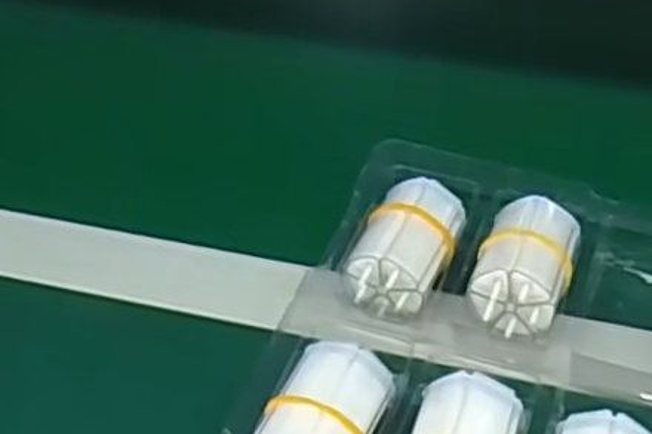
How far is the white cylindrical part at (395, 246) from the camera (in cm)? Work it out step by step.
Endpoints: (439, 182), (370, 310)
Real span ≈ 6.4 cm
Span in the image = √((439 - 370)² + (310 - 182)²) = 145 px
Focal length ≈ 930 px
Depth = focal length · real span / span in the image = 930 · 6.4 / 145 = 41.0 cm
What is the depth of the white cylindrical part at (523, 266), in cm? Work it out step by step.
Endpoints: (555, 202), (494, 329)
Real span ≈ 6.2 cm
Span in the image = √((555 - 494)² + (329 - 202)²) = 141 px
Depth = focal length · real span / span in the image = 930 · 6.2 / 141 = 40.9 cm
